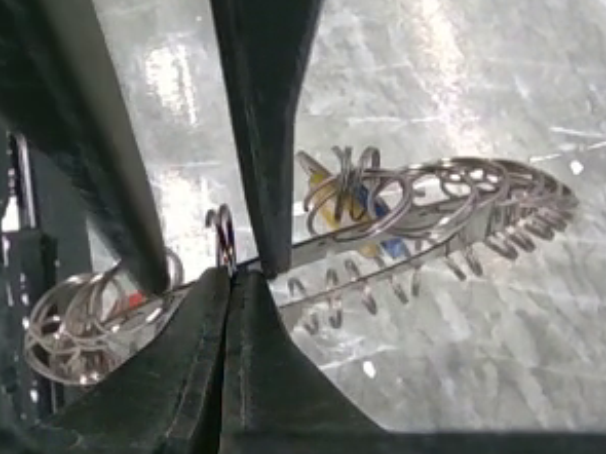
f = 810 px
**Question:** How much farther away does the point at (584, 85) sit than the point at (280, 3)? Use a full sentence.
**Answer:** Measured from the camera, the point at (584, 85) sits behind the point at (280, 3) by 0.312 m.

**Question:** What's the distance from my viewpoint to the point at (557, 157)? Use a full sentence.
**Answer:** The point at (557, 157) sits 0.408 m from the camera.

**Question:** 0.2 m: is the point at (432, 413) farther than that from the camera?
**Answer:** Yep.

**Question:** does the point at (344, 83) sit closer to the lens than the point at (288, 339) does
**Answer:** Nope.

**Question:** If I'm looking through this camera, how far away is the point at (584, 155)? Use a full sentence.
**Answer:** The point at (584, 155) sits 0.406 m from the camera.

